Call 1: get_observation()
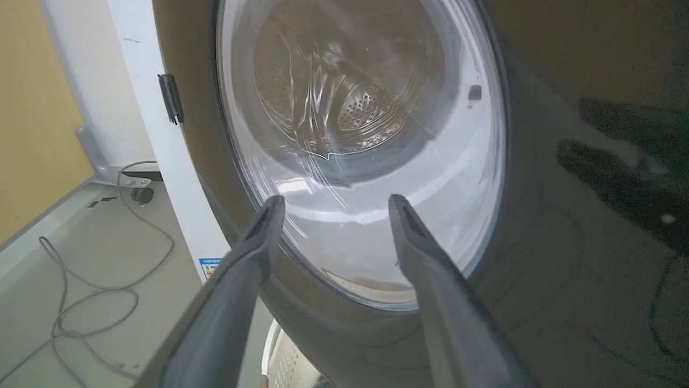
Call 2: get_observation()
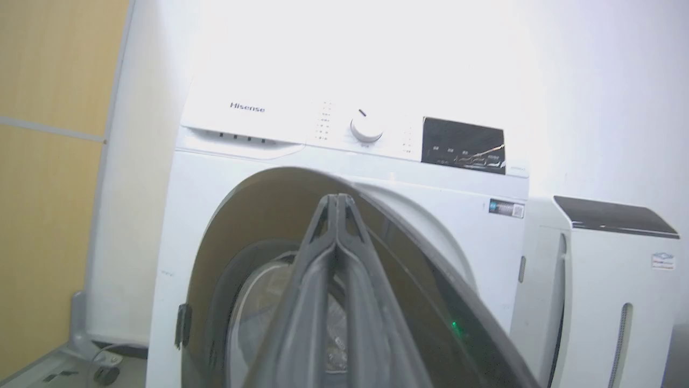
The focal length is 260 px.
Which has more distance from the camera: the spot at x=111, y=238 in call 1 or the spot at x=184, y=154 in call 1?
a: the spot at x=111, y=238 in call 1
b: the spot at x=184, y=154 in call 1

a

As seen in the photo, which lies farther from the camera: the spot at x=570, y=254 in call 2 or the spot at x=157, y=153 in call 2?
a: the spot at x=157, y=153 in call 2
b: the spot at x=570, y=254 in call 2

a

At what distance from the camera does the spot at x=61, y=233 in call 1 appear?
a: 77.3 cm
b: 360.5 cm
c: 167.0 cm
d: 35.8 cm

a

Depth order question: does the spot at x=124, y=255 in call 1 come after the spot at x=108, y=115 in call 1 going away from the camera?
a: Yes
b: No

b

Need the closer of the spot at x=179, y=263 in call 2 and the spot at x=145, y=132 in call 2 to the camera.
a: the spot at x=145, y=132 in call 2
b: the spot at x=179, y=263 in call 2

b

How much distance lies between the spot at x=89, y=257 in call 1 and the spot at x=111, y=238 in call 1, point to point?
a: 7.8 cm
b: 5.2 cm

a

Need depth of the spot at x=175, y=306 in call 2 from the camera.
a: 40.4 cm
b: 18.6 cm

a

